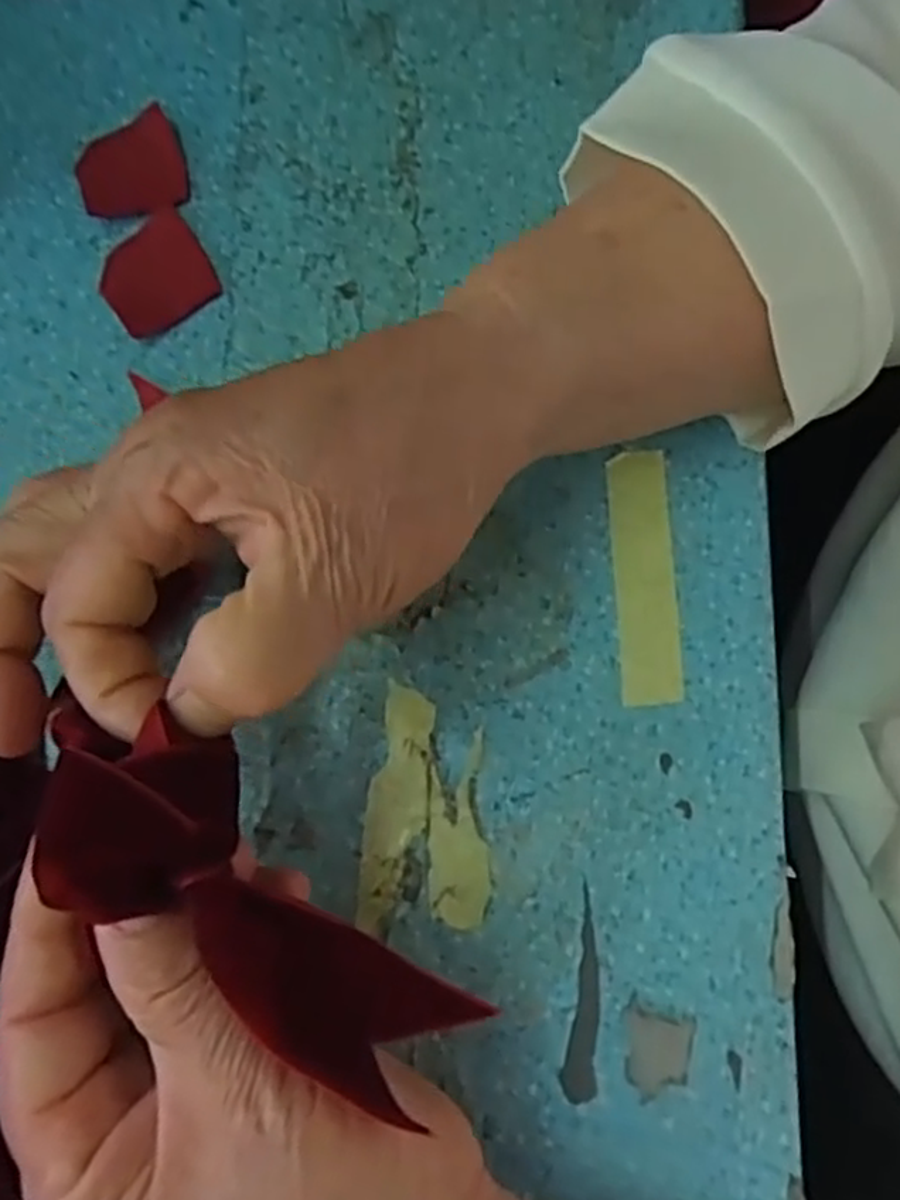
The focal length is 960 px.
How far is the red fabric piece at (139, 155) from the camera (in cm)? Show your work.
Opposite edges: (77, 180), (183, 149)
Real size ≈ 3.6 cm
Apparent size = √((183 − 77)² + (180 − 149)²) = 110 px
Distance from the camera = focal length × real size / apparent size = 960 × 3.6 / 110 = 31.4 cm
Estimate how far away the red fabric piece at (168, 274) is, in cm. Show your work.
Opposite edges: (110, 307), (200, 243)
Real size ≈ 3.5 cm
Apparent size = √((200 − 110)² + (307 − 243)²) = 110 px
Distance from the camera = focal length × real size / apparent size = 960 × 3.5 / 110 = 30.5 cm
